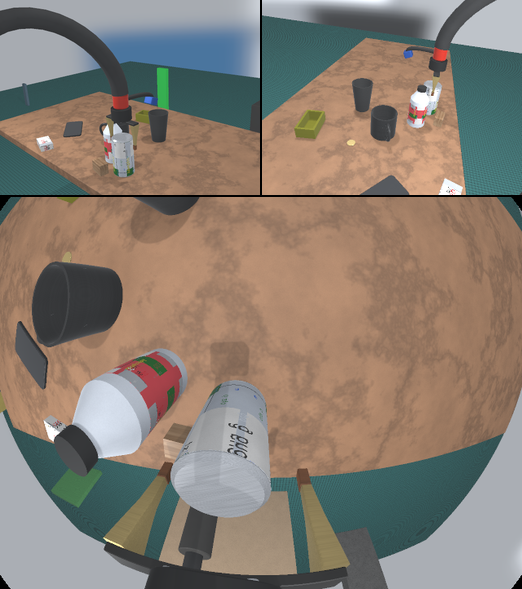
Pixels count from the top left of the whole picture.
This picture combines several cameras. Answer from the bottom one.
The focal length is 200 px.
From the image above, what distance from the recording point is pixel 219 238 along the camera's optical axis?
0.151 m

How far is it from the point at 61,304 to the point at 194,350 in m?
0.188

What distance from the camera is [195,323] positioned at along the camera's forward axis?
0.186 meters

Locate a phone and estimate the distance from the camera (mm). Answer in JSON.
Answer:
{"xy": [41, 357], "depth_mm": 181}

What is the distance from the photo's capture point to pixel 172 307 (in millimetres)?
178

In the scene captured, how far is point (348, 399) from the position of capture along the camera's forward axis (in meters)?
0.220

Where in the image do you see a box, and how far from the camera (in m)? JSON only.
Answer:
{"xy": [53, 426], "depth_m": 0.218}

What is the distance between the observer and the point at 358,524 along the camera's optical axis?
5.978 ft

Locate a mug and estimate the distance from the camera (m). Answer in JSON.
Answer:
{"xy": [84, 302], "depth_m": 0.114}

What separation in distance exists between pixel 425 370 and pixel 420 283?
0.379 ft

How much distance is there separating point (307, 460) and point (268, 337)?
16.9cm

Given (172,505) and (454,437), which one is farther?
(172,505)

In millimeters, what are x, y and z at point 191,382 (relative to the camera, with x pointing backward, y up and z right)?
(-211, 11, -78)

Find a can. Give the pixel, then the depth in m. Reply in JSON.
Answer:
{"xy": [226, 453], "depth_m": 0.102}

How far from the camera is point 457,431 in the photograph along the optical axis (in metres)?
0.251

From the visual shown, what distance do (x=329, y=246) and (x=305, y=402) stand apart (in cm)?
17.4

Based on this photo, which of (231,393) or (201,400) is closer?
(231,393)

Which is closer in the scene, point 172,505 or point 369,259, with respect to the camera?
point 369,259

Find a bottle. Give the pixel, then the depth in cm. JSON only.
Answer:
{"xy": [121, 409], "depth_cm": 10.3}

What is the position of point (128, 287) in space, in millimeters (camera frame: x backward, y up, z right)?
(-165, 119, -149)

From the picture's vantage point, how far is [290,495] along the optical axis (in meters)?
1.513

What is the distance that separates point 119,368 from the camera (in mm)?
126
